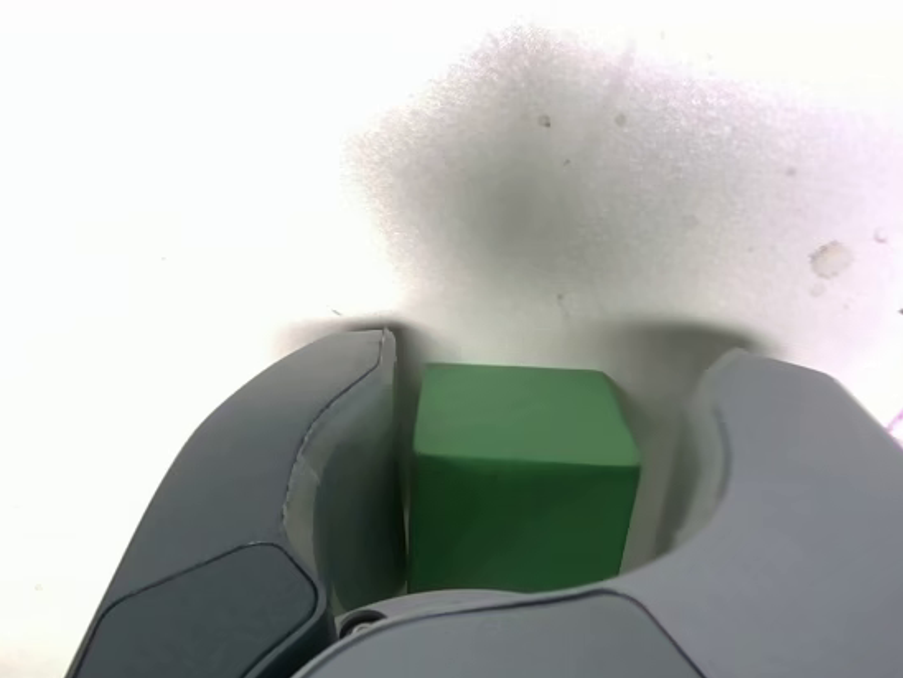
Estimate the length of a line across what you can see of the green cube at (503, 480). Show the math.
Physical span ~ 3.8 cm
Opposite edges: (412, 476), (638, 486)
Apparent span = sqrt((638 - 412)**2 + (486 - 476)**2) = 226 px
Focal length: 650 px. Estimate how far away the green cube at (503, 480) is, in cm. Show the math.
Depth = focal length * physical span / apparent span = 650 * 3.8 / 226 = 10.9 cm
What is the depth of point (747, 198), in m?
0.123
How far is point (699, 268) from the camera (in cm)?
13.0
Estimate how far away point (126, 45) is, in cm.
12.4
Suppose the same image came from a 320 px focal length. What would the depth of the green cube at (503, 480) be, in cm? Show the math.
Depth = focal length * physical span / apparent span = 320 * 3.8 / 226 = 5.4 cm
